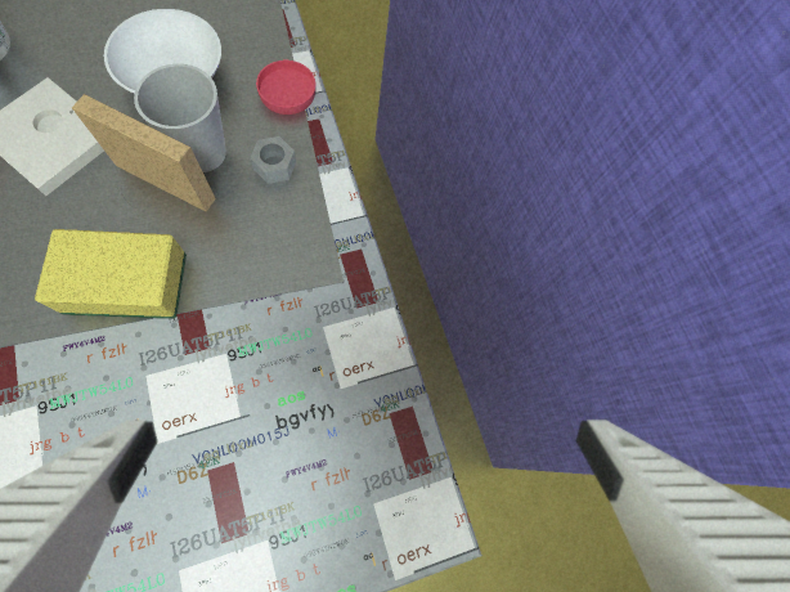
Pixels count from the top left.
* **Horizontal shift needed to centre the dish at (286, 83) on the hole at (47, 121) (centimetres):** 24
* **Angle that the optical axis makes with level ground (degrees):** 70
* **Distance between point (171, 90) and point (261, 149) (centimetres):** 9
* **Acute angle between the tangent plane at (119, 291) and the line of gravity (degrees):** 90
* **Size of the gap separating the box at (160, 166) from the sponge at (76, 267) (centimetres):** 5
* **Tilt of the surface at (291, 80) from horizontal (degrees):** 0
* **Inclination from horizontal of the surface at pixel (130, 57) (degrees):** 38
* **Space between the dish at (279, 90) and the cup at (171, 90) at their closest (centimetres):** 6
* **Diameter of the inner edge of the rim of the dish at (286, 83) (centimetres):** 6
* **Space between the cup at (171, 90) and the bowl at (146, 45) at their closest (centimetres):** 2
